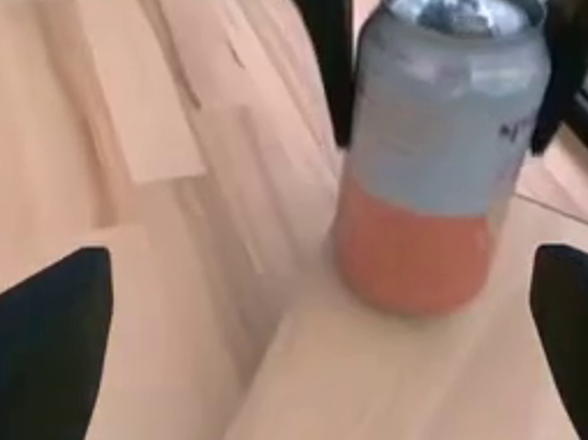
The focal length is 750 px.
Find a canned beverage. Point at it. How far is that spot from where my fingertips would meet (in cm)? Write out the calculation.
Where the fingertips would meet: pixel (333, 273), depth: about 10.9 cm
Canned beverage: pixel (438, 140), depth: about 24.7 cm
Ahead = object depth - fingertip depth = 24.7 - 10.9 = 13.8 cm
Right of the fingertips: about 4.8 cm
Down from the fingertips: about -2.0 cm
Distance = sqrt(ahead^2 + right^2 + down^2) = sqrt(13.8^2 + 4.8^2 + (-2.0)^2) = 14.7 cm
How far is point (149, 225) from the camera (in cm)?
38.0
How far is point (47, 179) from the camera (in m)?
0.39
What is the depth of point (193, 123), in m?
0.44
